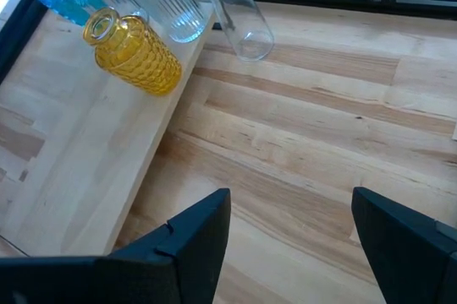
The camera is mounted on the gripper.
Horizontal alignment with the amber-yellow vase @ (133, 55) requires moving which way, left or right? Format: JSON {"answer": "left"}
As seen by the hand camera, should the hand move up or down to line up on the amber-yellow vase @ (133, 55)? Format: JSON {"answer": "up"}
Forward distance along the gripper's axis, fingertips to the amber-yellow vase @ (133, 55), in cm? Format: JSON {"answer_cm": 21.4}
